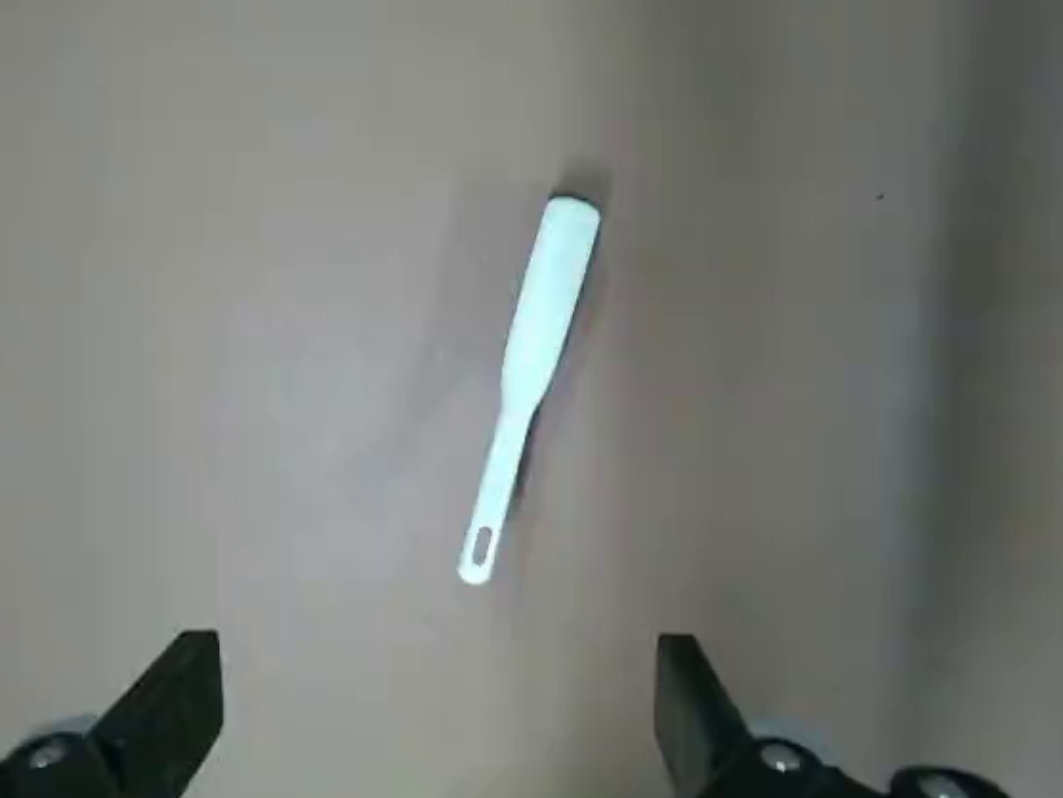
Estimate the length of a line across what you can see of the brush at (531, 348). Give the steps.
True size ≈ 27.8 cm
Opposite edges: (459, 579), (580, 197)
Size in the image = sqrt((580 - 459)^2 + (579 - 197)^2) = 401 px
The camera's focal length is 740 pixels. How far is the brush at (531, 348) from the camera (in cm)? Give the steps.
Depth = focal length * true size / size in the image = 740 * 27.8 / 401 = 51.3 cm
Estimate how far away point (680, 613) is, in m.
0.61
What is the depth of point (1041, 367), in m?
0.56
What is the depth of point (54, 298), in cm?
57.6
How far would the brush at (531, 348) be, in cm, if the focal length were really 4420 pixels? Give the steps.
Depth = focal length * true size / size in the image = 4420 * 27.8 / 401 = 306.4 cm
